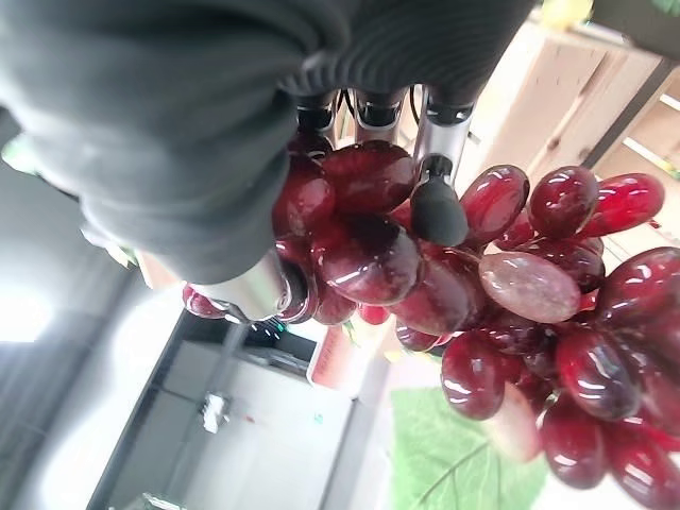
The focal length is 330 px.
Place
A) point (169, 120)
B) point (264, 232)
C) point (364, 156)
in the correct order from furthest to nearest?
point (364, 156)
point (264, 232)
point (169, 120)

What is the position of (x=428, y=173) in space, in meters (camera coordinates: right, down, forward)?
(0.036, -0.034, 0.115)

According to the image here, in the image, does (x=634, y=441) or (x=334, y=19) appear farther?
(x=634, y=441)

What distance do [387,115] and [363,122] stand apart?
0.035 feet

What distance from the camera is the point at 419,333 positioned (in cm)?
13.1

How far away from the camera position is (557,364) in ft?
0.349

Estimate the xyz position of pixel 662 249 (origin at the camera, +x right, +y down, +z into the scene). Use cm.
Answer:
(10.4, -0.7, 10.2)

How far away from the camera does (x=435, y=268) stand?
10.2 centimetres

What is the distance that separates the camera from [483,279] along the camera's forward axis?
0.337 feet

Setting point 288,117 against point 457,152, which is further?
point 457,152

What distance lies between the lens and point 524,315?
10.0 centimetres

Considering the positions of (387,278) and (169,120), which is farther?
(387,278)

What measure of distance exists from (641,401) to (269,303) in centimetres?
10.6

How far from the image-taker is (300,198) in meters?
0.096

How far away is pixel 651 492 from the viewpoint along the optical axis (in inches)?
3.66

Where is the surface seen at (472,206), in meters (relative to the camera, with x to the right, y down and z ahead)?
(0.053, -0.023, 0.121)

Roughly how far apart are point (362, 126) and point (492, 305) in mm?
86

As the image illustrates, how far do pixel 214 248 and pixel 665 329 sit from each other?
123 mm

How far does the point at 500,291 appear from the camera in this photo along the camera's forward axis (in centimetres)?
10.0

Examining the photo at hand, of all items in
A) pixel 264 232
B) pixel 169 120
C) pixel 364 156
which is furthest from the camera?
pixel 364 156

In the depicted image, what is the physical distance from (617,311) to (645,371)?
0.018 m

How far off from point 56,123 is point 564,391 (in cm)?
14.4

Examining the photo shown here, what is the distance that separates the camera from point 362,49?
2.48 inches
